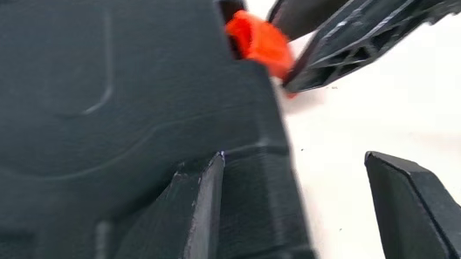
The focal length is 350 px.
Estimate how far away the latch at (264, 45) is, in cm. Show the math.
Actual size: about 3.1 cm
Edge pixels: (227, 23), (293, 63)
Size in pixels = sqrt((293 - 227)^2 + (63 - 23)^2) = 77 px
Depth = focal length * actual size / size in pixels = 350 * 3.1 / 77 = 14.1 cm
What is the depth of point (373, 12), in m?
0.124
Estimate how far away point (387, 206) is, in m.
0.091
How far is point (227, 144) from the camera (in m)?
0.107
